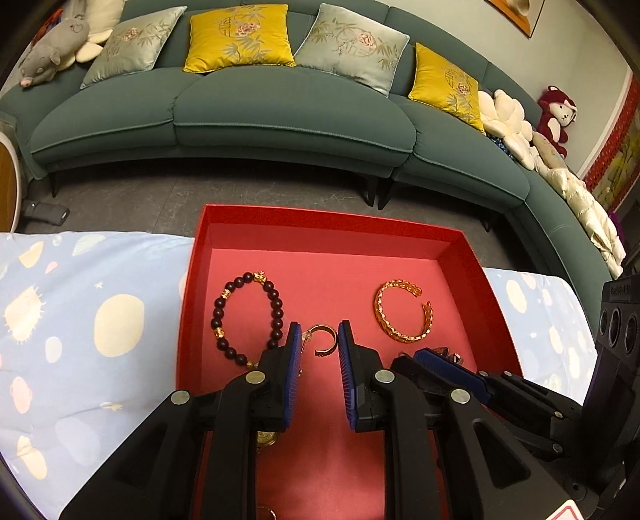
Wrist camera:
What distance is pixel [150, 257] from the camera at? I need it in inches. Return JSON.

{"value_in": 6.9}

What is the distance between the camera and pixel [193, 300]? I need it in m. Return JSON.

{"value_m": 0.134}

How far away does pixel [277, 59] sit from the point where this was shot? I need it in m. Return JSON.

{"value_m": 0.661}

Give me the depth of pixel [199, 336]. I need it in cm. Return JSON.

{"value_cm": 14.2}

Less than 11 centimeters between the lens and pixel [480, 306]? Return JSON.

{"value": false}

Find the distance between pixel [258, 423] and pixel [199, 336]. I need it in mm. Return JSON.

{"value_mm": 96}

